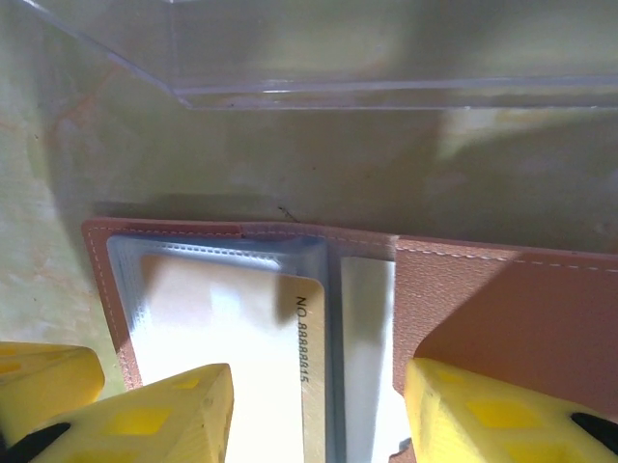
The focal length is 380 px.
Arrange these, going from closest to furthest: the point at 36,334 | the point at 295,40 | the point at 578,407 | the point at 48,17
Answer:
the point at 578,407 → the point at 295,40 → the point at 48,17 → the point at 36,334

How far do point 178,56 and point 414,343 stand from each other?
9.5 centimetres

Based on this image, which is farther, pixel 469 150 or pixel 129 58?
pixel 129 58

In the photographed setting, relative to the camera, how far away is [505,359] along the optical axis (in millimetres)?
85

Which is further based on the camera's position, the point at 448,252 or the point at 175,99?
the point at 175,99

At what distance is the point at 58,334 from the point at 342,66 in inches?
6.14

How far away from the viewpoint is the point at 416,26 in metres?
0.077

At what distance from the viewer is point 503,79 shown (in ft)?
0.247

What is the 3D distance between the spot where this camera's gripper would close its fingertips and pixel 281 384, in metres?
0.014

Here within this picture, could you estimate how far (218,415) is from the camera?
0.081 meters

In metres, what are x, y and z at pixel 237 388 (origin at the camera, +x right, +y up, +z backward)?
(-0.022, -0.046, -0.109)

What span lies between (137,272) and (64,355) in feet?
0.144

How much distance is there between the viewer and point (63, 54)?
11.0 cm

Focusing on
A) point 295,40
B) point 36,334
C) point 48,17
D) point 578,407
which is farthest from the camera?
point 36,334

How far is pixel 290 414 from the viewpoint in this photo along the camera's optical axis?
0.104 metres

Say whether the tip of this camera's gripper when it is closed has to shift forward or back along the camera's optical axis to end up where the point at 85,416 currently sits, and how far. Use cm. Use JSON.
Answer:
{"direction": "back", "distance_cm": 2.7}

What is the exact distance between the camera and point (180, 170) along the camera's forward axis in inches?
4.30

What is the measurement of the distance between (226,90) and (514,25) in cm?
6.6

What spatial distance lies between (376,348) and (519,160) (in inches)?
2.18

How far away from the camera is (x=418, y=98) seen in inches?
3.22

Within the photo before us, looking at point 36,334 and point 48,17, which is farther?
point 36,334

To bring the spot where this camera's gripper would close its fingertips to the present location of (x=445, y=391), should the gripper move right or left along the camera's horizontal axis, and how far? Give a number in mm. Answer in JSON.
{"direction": "right", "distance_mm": 24}

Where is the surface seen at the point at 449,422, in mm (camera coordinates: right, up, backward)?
(24, -33, -65)

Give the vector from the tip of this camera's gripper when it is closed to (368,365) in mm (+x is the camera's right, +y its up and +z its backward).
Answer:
(13, 2, -5)

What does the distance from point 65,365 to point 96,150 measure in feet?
0.227

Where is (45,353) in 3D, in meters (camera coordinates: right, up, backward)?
(-0.090, -0.041, -0.126)

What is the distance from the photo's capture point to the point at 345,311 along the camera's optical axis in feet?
0.315
